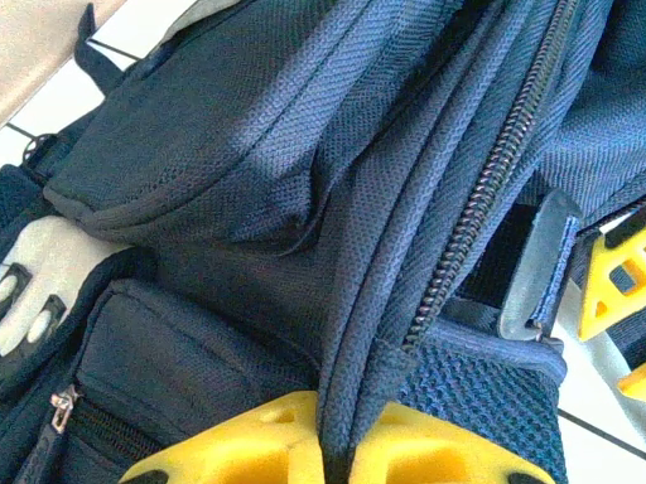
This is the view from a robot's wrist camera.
Question: How far is the zipper at [509, 161] from where the picture was taken? Tell me briefly.
Answer: Estimated at 79 millimetres.

Question: Work out how far the zipper at [509, 161] is from the spot at pixel [468, 22]. Tell me briefly.
Answer: ~29 millimetres

Question: How far off is the spot at pixel [472, 69] from the spot at pixel [162, 378]? Tell me briefly.
Answer: I get 103 millimetres.

Question: Estimate how far from the lens the spot at pixel [535, 27] is. Tell me briefly.
Answer: 86 millimetres or so.

Question: How far is the spot at pixel [535, 27] located from the spot at pixel [514, 98]? Tell me briefly.
Answer: Roughly 15 millimetres.

Question: Of the two, the spot at pixel [510, 5] and the spot at pixel [162, 378], which is closest to the camera? Tell me briefly.
Answer: The nearer one is the spot at pixel [510, 5].

